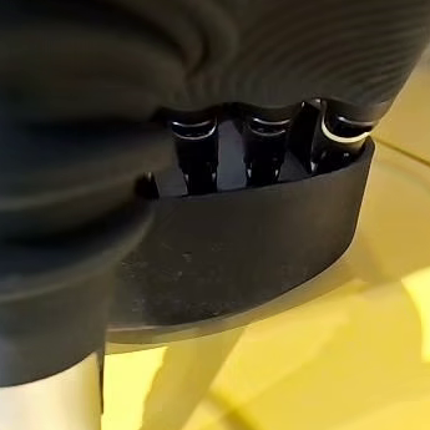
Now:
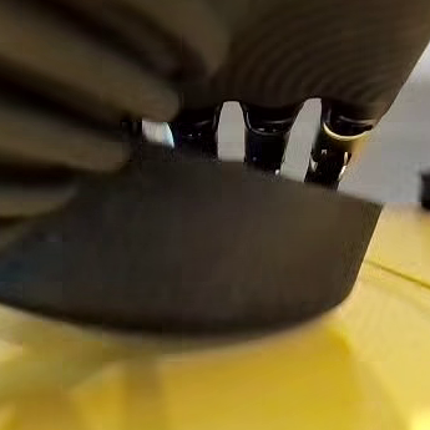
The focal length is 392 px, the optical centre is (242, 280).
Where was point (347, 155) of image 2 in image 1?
on the gripper
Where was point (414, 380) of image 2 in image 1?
[410, 257]
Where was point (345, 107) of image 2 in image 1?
on the gripper
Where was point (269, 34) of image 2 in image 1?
on the gripper
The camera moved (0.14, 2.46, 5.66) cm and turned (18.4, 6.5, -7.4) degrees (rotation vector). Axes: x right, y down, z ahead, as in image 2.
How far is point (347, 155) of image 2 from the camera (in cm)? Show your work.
Same point in image 1: it moves with the camera, so can't triangulate
Estimated depth ≈ 13.1 cm
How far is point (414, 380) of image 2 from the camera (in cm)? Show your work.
Same point in image 1: (410, 257)
Lens distortion: small
With the camera's turn undone = (410, 257) rotated by (-18.4, -6.5, 7.4) degrees = (358, 403)
Disparity in x = 358 − 414 = -56 px
Pixels from centre = 358 − 242 = 116 px
Depth = (focal length × move right − pixels from centre × move ahead) ÷ disparity = (392 × 0.14 − 116 × 5.66) ÷ (-56) = (54.88 − 656.56) ÷ (-56) = -601.68 ÷ (-56) = 10.7 cm
